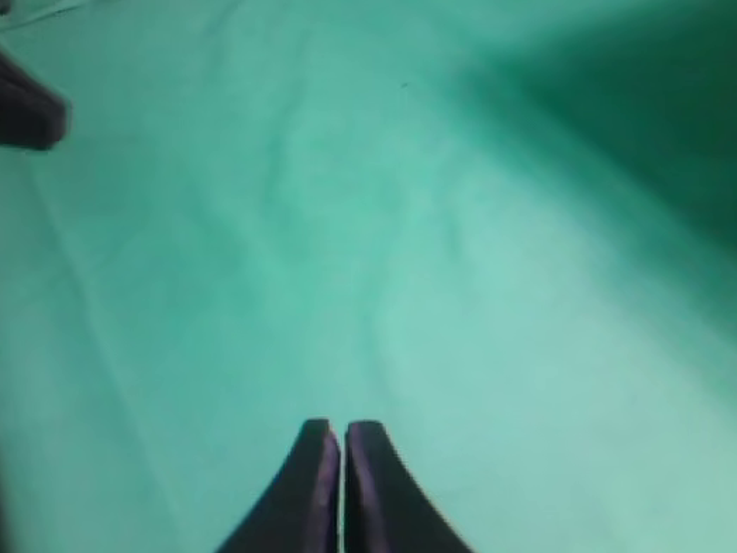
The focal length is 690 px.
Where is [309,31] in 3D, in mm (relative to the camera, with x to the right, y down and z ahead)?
(-57, -234, 658)

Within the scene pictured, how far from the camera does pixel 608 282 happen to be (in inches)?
17.49

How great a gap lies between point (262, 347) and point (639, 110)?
35.9cm

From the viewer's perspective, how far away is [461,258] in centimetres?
46.0

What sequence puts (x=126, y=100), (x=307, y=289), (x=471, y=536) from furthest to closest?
(x=126, y=100) > (x=307, y=289) > (x=471, y=536)

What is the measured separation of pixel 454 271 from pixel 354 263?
2.59 inches

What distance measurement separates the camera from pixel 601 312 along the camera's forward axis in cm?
42.8

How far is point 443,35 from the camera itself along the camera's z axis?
0.644m

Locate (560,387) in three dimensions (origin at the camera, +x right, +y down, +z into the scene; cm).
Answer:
(10.7, 6.2, 39.5)

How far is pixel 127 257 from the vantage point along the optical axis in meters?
0.466

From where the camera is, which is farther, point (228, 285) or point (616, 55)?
point (616, 55)

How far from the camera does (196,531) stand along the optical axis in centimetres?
34.4

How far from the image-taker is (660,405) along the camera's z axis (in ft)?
1.270

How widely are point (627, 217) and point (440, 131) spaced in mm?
157

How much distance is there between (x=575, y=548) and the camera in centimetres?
33.6

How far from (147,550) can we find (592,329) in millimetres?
275

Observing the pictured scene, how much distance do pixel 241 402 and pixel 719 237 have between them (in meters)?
0.327

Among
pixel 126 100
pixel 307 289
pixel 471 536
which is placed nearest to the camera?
pixel 471 536

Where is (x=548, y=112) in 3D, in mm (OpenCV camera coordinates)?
(145, -133, 562)

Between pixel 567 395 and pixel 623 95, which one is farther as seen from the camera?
pixel 623 95

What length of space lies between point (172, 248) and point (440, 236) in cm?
18.4

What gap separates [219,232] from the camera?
1.576 feet

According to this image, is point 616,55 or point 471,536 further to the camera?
point 616,55
